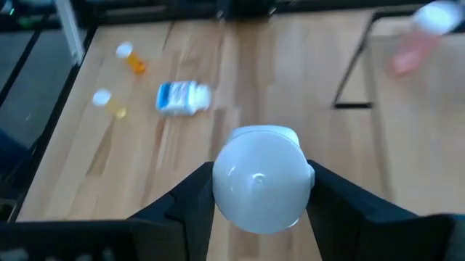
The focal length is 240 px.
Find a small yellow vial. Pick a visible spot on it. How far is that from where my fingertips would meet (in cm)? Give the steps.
Where the fingertips would meet: at (260, 170), depth: about 10.9 cm
Small yellow vial: at (102, 100), depth: about 38.4 cm
Ahead = object depth - fingertip depth = 38.4 - 10.9 = 27.5 cm
Right of the fingertips: about -23.2 cm
Down from the fingertips: about -6.8 cm
Distance = sqrt(ahead^2 + right^2 + down^2) = sqrt(27.5^2 + (-23.2)^2 + (-6.8)^2) = 36.6 cm
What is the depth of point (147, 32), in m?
0.52
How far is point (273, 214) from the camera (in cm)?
8.7
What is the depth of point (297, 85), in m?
0.41
